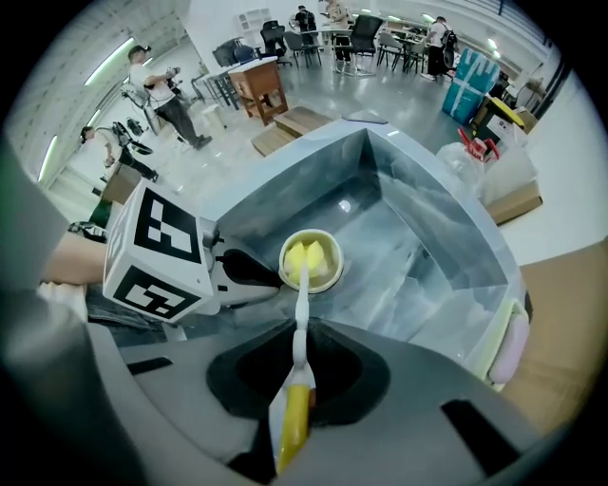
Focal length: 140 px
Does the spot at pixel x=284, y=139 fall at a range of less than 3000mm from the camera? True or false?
true
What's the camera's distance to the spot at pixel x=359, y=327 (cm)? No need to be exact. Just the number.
23
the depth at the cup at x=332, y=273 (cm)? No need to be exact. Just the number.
20
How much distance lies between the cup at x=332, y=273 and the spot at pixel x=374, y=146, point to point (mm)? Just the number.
228
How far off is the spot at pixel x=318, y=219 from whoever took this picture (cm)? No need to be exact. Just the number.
29
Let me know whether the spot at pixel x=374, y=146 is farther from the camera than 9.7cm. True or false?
true
